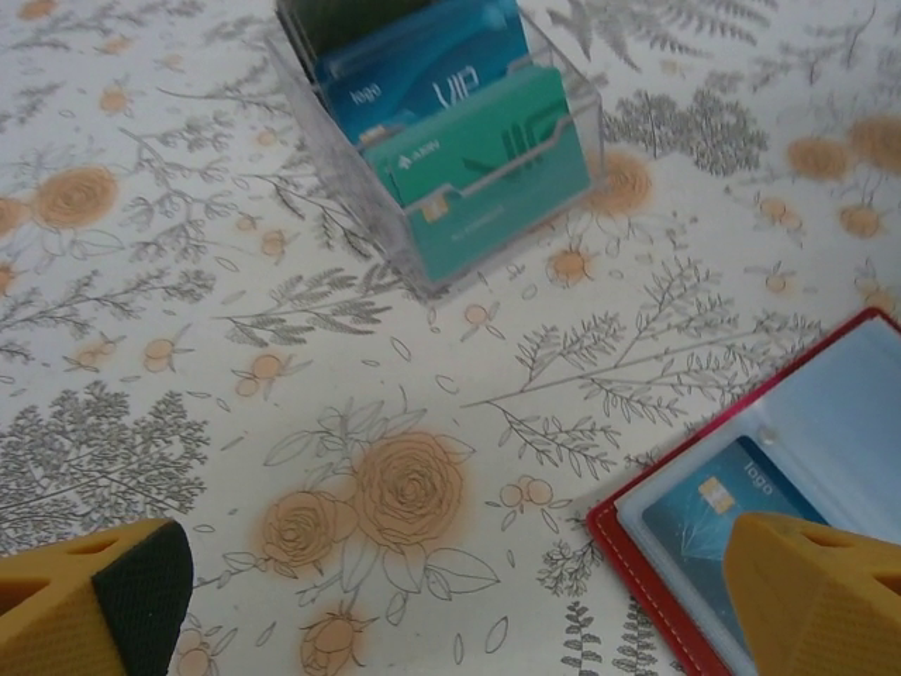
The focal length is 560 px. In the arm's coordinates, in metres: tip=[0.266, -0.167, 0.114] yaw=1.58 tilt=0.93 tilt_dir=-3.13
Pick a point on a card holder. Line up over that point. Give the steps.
Card holder: pixel (845, 424)
Spot straight below the gripper: (460, 589)
Gap right in the picture: about 0.146 m
Gap up in the picture: about 0.055 m
Picture right, in the arm's axes = (cos(yaw), sin(yaw)) = (cos(1.58), sin(1.58)) = (-0.009, 1.000)
Picture up, in the arm's axes = (-sin(yaw), cos(yaw)) = (-1.000, -0.009)
Move = gap right * picture right + gap up * picture up = 0.146 * (-0.009, 1.000) + 0.055 * (-1.000, -0.009) = (-0.056, 0.146) m
Goal = tip + move = (0.266, -0.167) + (-0.056, 0.146) = (0.210, -0.021) m
Length of the move = sqrt((-0.056)^2 + 0.146^2) = 0.156 m
Lined up before the move (within 0.02 m)? 0.156 >= 0.02, so no
